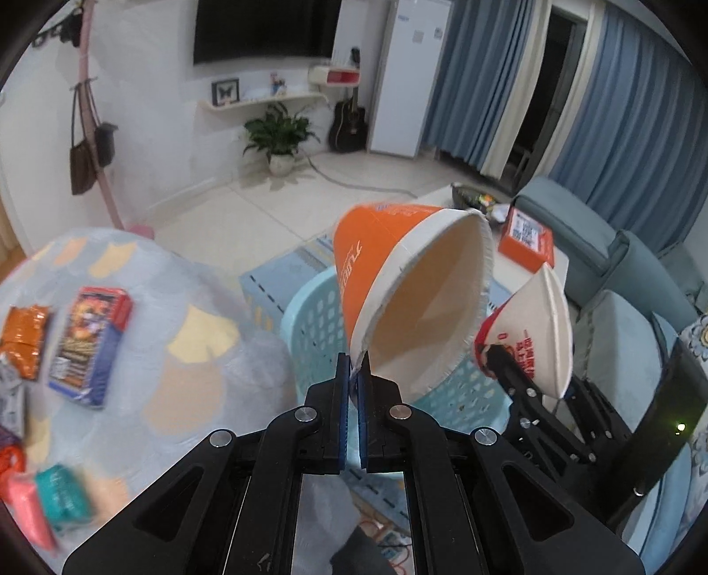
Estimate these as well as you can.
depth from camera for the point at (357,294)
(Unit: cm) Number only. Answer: 10.8
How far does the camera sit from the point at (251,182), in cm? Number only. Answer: 169.0
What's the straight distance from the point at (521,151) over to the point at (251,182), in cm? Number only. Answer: 301.7
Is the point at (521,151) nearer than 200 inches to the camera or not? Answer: yes
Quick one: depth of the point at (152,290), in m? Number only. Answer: 0.167
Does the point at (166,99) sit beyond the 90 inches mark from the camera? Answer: no
